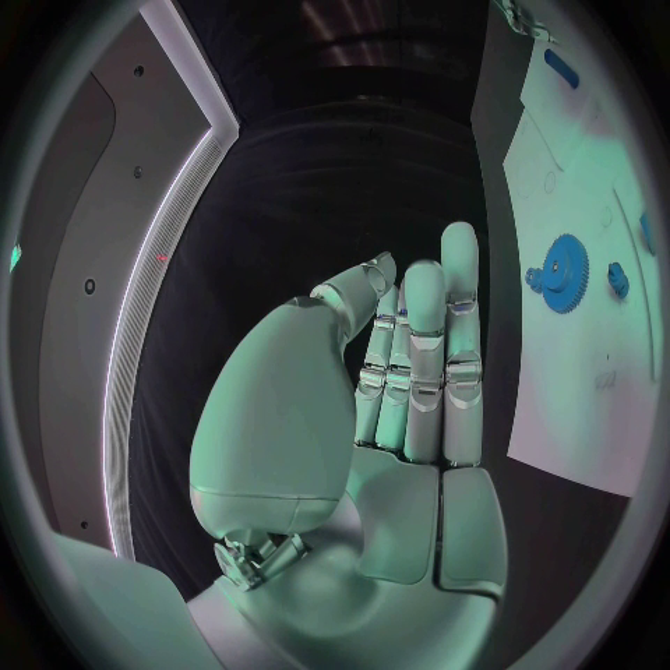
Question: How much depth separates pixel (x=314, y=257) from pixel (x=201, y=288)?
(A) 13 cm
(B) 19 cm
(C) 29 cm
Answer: (A)

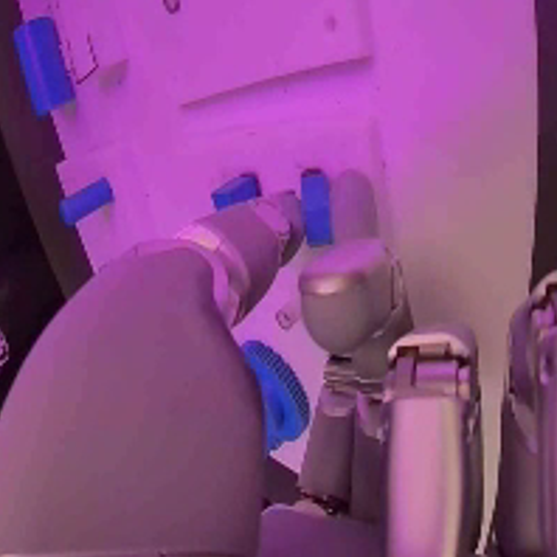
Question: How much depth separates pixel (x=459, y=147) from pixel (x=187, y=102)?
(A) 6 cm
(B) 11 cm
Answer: (A)

